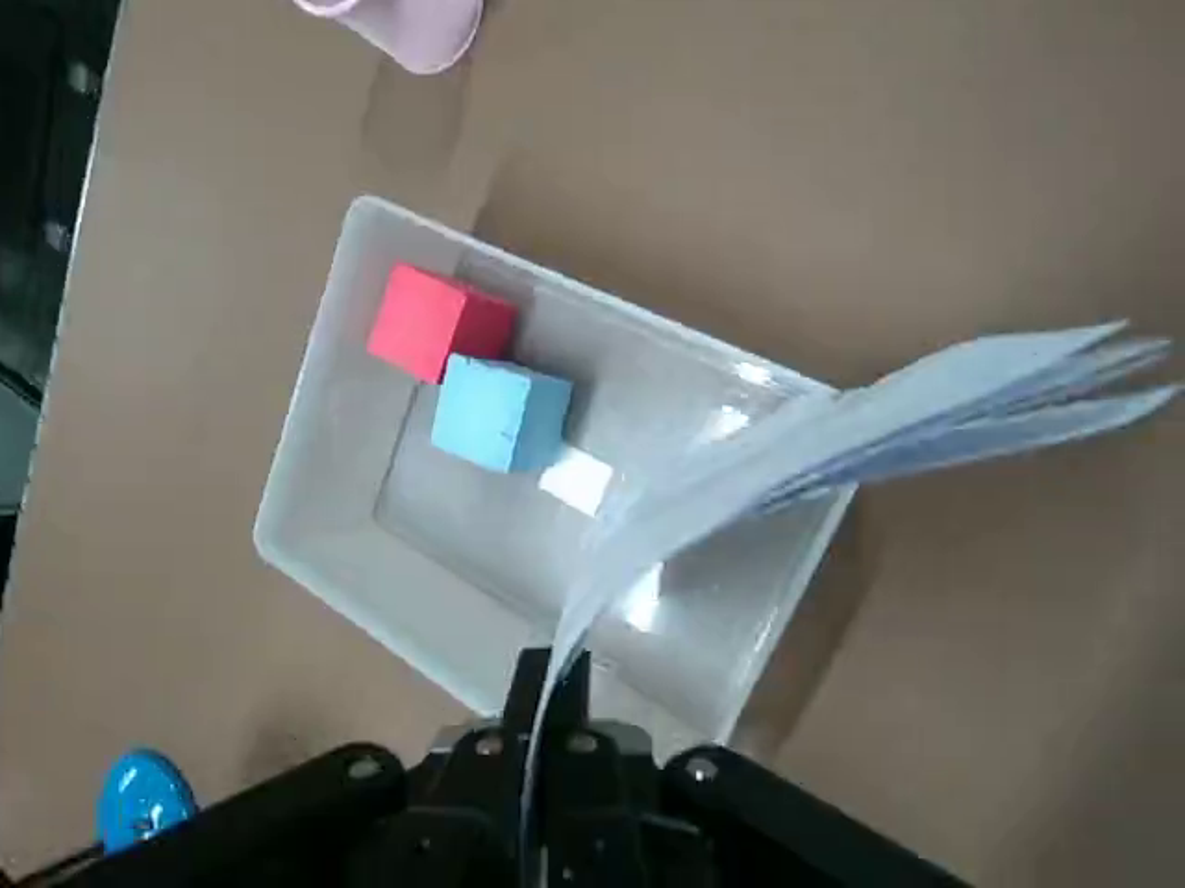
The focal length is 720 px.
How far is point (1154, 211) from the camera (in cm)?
34.3
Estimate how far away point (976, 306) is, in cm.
37.7
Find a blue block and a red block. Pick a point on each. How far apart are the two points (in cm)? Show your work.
Blue block: pixel (500, 411), depth ≈ 42.9 cm
Red block: pixel (430, 319), depth ≈ 44.7 cm
Offset across the image ≈ 7.5 cm
Depth offset = 44.7 - 42.9 = 1.8 cm
Total distance = sqrt(offset across the image^2 + depth offset^2) = sqrt(7.5^2 + 1.8^2) = 7.7 cm
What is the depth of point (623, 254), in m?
0.458
